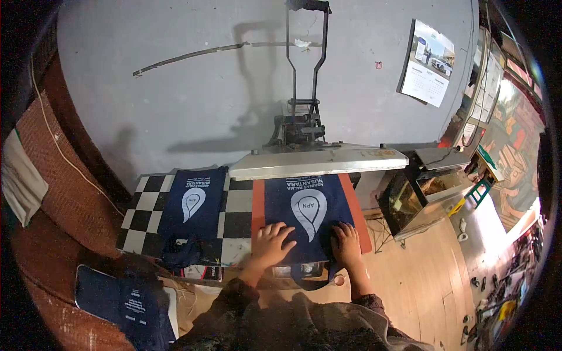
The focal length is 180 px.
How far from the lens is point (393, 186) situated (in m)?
0.98

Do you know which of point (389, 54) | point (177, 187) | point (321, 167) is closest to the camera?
point (321, 167)

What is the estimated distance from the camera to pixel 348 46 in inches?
22.52

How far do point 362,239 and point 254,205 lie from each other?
38.8 cm

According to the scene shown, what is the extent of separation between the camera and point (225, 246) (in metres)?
0.66

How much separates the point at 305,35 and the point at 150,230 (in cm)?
108.2

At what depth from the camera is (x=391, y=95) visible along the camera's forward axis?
28.37 inches

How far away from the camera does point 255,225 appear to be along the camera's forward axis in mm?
572

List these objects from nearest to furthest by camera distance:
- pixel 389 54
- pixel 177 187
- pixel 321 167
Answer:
pixel 321 167 → pixel 389 54 → pixel 177 187

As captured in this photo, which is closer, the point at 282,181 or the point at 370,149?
the point at 370,149

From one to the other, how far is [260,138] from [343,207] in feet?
1.67

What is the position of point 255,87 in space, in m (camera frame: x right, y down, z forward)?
(-0.099, -0.374, 0.706)

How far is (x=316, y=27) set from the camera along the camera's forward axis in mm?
514

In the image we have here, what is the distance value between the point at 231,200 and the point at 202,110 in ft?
1.47

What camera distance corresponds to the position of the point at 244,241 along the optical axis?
2.239 ft

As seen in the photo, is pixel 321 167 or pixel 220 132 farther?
pixel 220 132

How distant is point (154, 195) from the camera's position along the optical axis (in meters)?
0.82

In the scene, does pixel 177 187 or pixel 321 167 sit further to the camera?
pixel 177 187

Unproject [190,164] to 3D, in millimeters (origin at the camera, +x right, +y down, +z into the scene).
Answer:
(-499, -52, 942)

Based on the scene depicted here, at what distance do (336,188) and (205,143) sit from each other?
67.3 centimetres

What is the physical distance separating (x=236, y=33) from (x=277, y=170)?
1.959 feet

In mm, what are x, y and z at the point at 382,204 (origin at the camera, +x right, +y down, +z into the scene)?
(737, 213, 1102)

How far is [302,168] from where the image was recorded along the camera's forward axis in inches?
12.68
